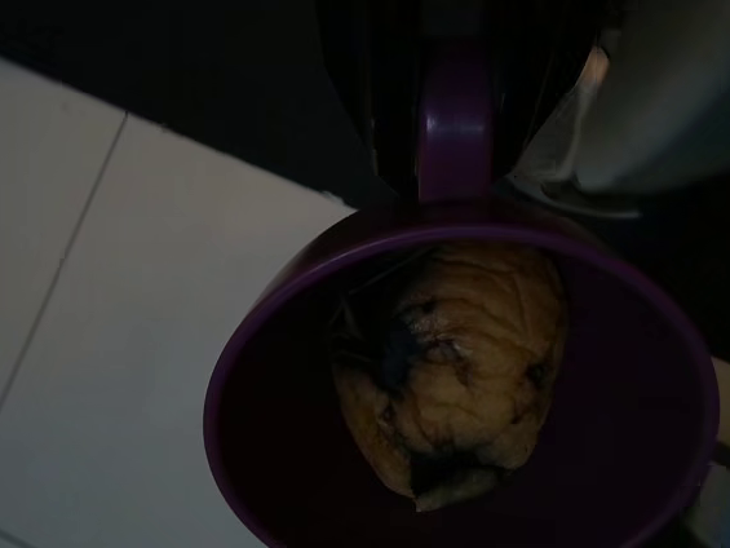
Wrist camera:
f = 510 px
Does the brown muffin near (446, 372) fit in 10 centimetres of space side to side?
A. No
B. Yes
B.
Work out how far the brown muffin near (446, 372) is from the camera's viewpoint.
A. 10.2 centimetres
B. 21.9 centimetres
A.
